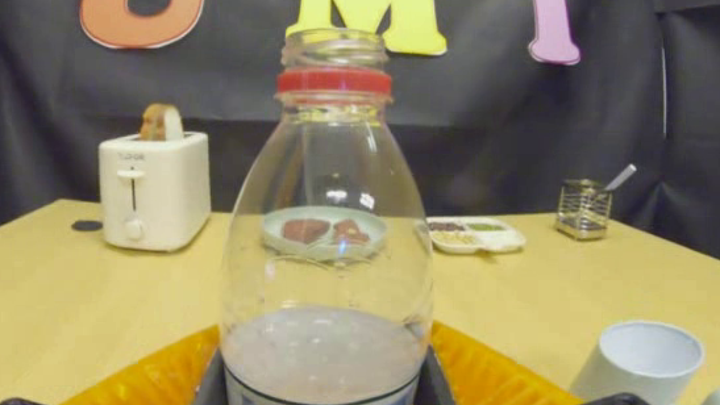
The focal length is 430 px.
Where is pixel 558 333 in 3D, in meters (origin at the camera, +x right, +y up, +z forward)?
(0.196, -0.151, 0.374)

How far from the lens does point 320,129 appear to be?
4.25 inches

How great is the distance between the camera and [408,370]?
0.112 meters

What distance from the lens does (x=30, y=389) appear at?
0.214 metres

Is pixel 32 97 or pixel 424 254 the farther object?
pixel 32 97

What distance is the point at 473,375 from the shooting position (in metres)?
0.116

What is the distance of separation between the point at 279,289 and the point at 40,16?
956 millimetres

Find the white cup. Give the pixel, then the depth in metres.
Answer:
(645, 360), 0.185 metres

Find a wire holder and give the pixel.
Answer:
[583, 208]

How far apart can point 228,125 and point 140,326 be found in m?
0.534

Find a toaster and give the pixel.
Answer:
[154,190]

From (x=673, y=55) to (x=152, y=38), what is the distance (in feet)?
4.402

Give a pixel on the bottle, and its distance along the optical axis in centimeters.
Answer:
(325, 301), 10.3 centimeters

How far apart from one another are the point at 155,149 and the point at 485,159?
666mm

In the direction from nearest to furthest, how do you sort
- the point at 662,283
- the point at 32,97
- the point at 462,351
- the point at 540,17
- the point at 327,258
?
the point at 327,258 → the point at 462,351 → the point at 662,283 → the point at 32,97 → the point at 540,17

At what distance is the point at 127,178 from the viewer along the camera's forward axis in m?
0.491

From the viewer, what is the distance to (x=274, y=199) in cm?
10.6

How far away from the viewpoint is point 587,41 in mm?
918

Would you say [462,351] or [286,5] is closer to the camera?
[462,351]

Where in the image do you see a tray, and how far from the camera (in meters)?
(474, 234), 0.659 meters

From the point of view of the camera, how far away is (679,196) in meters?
0.963

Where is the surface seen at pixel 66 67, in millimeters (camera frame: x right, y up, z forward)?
(-594, 302, 686)

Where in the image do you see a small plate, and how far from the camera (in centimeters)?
(324, 232), 10.3 centimeters
